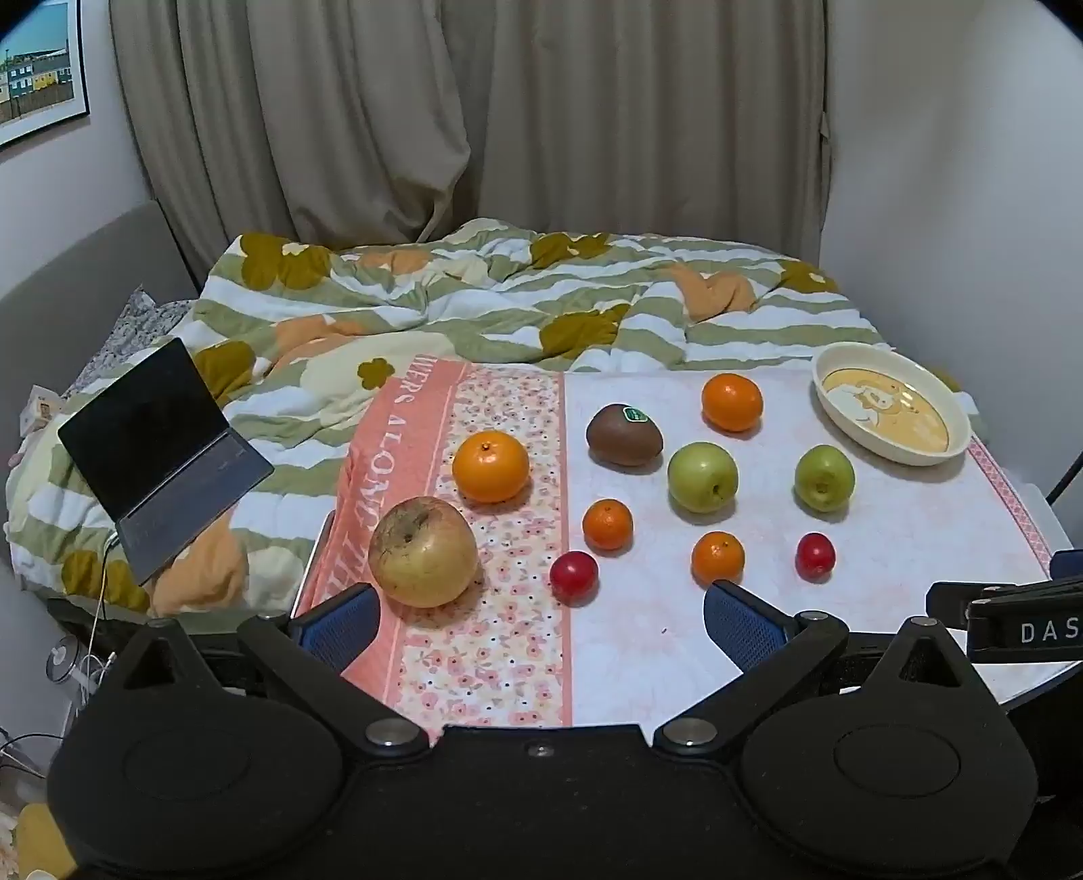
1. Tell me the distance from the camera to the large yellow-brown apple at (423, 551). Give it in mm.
Approx. 295mm
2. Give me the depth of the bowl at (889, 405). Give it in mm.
Approx. 464mm
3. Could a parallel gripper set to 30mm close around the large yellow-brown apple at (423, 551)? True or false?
False
